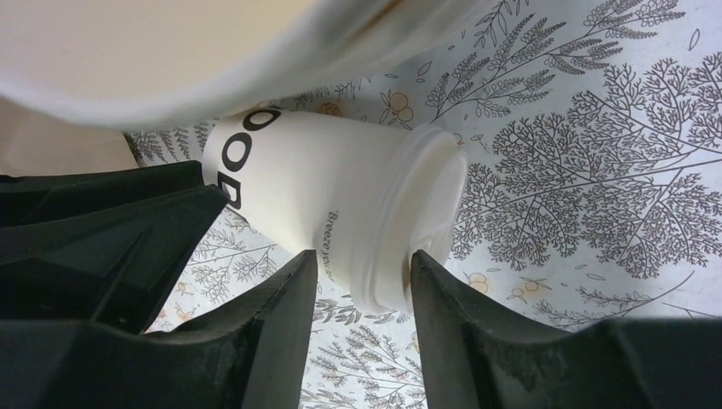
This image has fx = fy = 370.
How far forward along the tool axis does the white-lidded cup at 341,185 sit relative to the gripper's fingertips? Answer in metres.

0.018 m.

How far do I need to slide sideways to line up with the white-lidded cup at 341,185? Answer in metres.

Left: 0.008 m.

